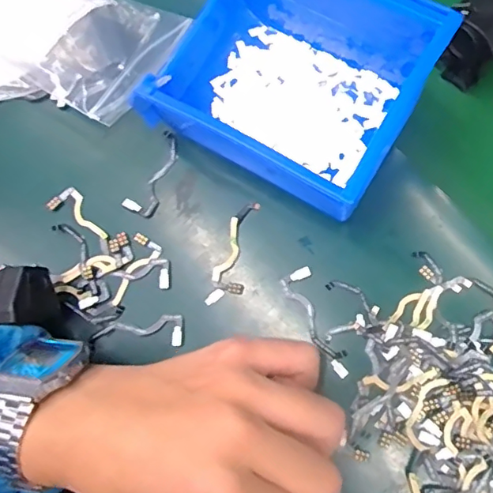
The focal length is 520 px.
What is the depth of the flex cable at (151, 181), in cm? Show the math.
Edge pixels: (175, 134), (129, 211)
Physical size ≈ 5.4 cm
Size in the image = √((175 - 129)² + (211 - 134)²) = 90 px
Depth = focal length × physical size / size in the image = 520 × 5.4 / 90 = 31.2 cm
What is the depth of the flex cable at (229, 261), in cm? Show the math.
Edge pixels: (258, 203), (206, 305)
Physical size ≈ 6.5 cm
Size in the image = √((258 - 206)² + (305 - 203)²) = 114 px
Depth = focal length × physical size / size in the image = 520 × 6.5 / 114 = 29.6 cm
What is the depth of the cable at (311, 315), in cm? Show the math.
Edge pixels: (299, 268), (340, 379)
Physical size ≈ 6.5 cm
Size in the image = √((340 - 299)² + (379 - 268)²) = 118 px
Depth = focal length × physical size / size in the image = 520 × 6.5 / 118 = 28.6 cm
